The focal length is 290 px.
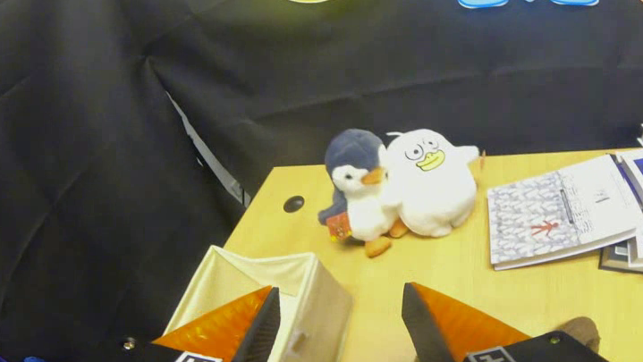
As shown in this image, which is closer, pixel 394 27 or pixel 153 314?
pixel 394 27

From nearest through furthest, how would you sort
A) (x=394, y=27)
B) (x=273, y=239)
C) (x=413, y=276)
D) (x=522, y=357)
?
(x=522, y=357) < (x=413, y=276) < (x=394, y=27) < (x=273, y=239)

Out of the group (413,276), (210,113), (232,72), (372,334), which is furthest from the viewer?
(210,113)

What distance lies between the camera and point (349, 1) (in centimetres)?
50.4

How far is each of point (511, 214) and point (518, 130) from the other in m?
0.304

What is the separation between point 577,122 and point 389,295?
2.049ft

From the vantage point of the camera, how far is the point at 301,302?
0.304m

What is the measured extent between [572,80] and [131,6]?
123.5cm

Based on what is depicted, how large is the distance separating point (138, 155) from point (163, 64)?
33.4 cm

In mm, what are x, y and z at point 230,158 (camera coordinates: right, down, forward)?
(-322, -88, 997)

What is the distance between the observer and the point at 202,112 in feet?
2.805

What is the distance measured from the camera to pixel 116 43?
2.111 ft

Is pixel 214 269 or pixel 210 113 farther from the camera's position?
pixel 210 113

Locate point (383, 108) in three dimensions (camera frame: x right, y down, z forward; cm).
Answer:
(14.7, -19.9, 67.3)

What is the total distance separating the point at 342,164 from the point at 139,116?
2.366 feet

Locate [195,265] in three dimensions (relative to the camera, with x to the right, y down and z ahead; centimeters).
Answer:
(-46.2, 35.1, 96.3)

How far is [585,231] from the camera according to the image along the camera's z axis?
0.945 ft

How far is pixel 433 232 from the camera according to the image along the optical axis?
1.544ft

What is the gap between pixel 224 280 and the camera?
0.433 m

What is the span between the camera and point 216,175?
3.898 feet

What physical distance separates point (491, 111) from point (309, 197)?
49.4 cm

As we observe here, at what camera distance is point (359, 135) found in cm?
42.1

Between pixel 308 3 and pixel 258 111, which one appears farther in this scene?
pixel 258 111
